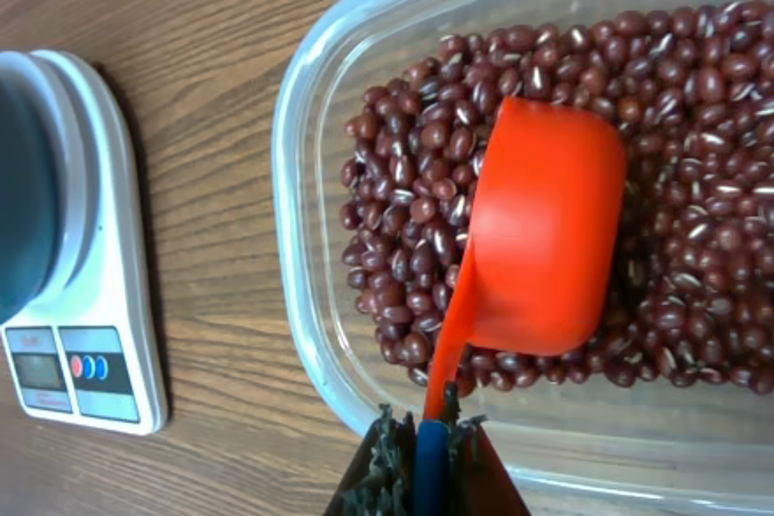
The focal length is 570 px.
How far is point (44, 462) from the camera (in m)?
0.400
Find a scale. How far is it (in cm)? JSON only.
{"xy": [80, 339], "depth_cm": 32.0}
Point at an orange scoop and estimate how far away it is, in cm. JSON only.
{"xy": [532, 280], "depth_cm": 12.0}
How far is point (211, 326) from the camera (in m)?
0.290
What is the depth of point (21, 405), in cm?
37.8
